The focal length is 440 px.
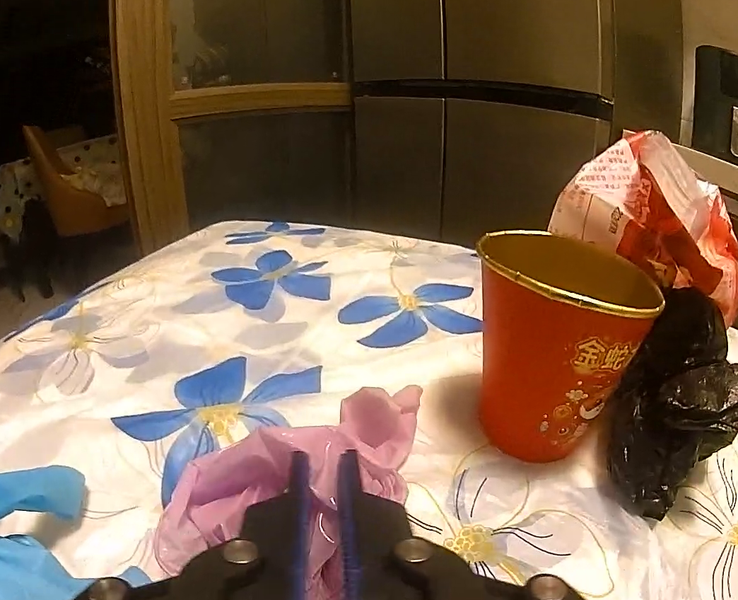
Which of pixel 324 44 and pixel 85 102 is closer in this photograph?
pixel 324 44

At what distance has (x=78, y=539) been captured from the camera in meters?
0.114

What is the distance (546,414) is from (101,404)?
0.204 m

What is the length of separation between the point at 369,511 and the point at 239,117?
1119 mm

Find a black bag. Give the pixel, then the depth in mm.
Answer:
(672, 407), 133 mm

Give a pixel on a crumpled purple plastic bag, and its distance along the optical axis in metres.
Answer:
(219,485), 0.119 metres

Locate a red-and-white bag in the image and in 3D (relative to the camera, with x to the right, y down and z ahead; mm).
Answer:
[652,210], at (110, -38, 142)

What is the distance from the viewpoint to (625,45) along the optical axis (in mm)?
629

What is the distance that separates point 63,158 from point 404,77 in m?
1.678

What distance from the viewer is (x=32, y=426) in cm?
16.0

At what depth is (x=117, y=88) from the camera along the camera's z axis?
2.616 feet

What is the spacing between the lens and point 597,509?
146 mm

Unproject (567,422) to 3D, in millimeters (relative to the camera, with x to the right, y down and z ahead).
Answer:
(80, 46, 157)

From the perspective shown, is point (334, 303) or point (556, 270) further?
point (334, 303)

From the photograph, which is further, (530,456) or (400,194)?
(400,194)

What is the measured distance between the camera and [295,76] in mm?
1110

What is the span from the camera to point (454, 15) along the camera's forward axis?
0.773 metres

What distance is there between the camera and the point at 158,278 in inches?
12.82

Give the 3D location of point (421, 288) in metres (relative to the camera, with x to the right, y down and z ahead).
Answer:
(0.039, -0.009, 0.327)

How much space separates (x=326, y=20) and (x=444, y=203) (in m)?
0.677

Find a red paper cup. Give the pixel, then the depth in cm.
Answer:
(559, 350), 14.3 cm
